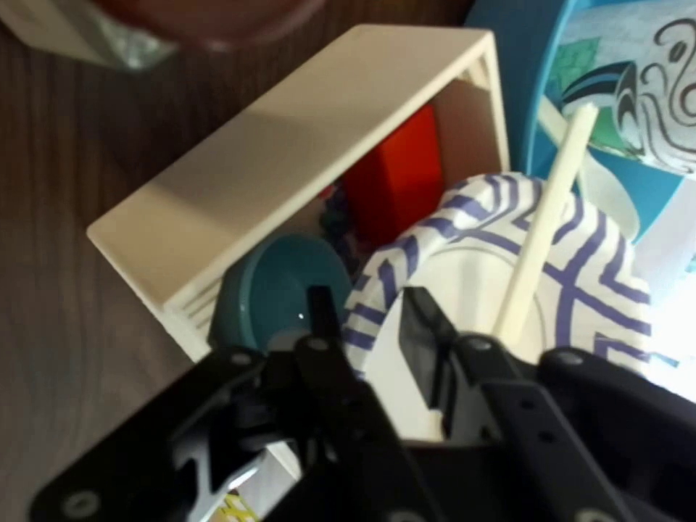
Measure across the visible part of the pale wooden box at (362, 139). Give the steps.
Actual size: about 13.0 cm
Opposite edges: (128, 283), (496, 59)
Size in the image = sqrt((496 - 128)^2 + (283 - 59)^2) = 431 px
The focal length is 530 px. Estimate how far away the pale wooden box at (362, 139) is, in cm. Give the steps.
Depth = focal length * actual size / size in the image = 530 * 13.0 / 431 = 16.0 cm
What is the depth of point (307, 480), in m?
0.087
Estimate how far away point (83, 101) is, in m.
0.160
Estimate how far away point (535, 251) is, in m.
0.175
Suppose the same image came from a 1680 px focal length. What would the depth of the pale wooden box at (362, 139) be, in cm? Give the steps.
Depth = focal length * actual size / size in the image = 1680 * 13.0 / 431 = 50.7 cm
